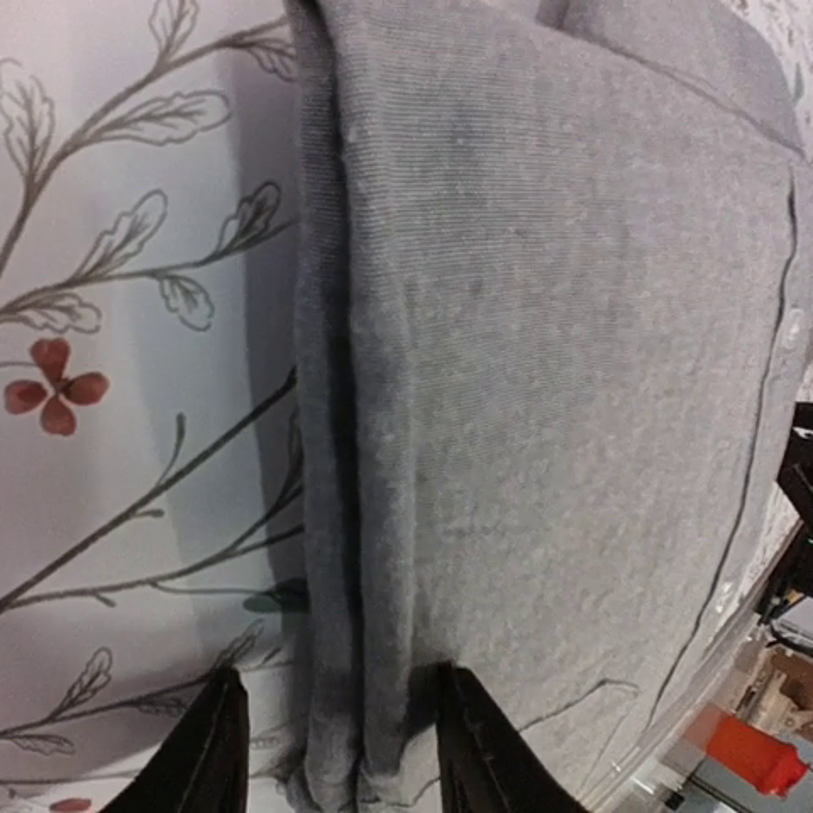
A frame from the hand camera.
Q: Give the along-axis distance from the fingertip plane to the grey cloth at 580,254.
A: ~2.8 centimeters.
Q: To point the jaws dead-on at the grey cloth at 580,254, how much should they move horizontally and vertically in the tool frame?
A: Right: 3.9 centimeters, then up: 7.1 centimeters.
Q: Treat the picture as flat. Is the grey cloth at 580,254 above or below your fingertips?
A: Above.
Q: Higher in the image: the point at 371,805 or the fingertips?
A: The fingertips.
